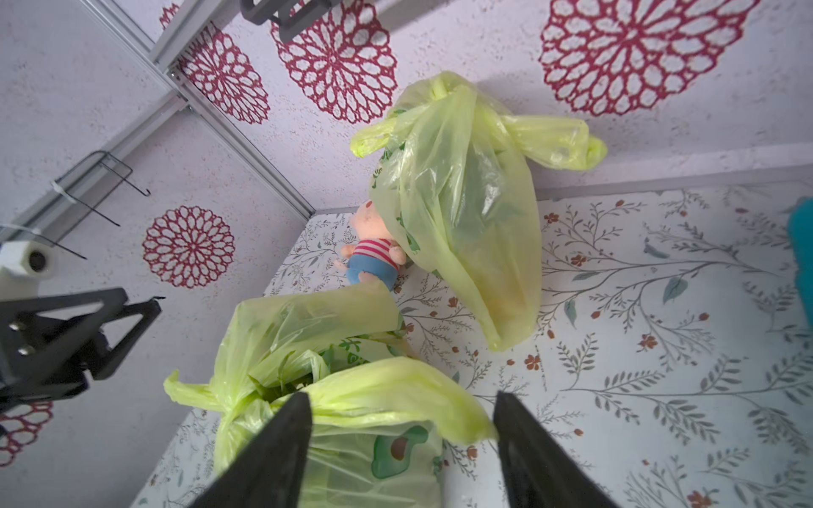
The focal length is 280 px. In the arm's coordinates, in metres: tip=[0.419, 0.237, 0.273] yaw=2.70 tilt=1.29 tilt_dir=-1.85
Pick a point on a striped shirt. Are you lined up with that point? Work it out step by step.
Striped shirt: pixel (371, 247)
Going straight down, the gripper lands at: (548, 499)
Error right in the picture ≈ -0.157 m
Error up in the picture ≈ 0.292 m
Picture right, in the arm's axes = (cos(yaw), sin(yaw)) = (cos(2.70), sin(2.70)) = (-0.904, 0.427)
Picture up, in the arm's axes = (-sin(yaw), cos(yaw)) = (-0.427, -0.904)
Move = error right · picture right + error up · picture up = -0.157 · (-0.904, 0.427) + 0.292 · (-0.427, -0.904) = (0.017, -0.331) m
Target = tip + move = (0.419, 0.237) + (0.017, -0.331) = (0.436, -0.094) m
Length of the move = √(0.017² + (-0.331)²) = 0.331 m
Lined up (within 0.02 m)? 0.331 ≥ 0.02, so no
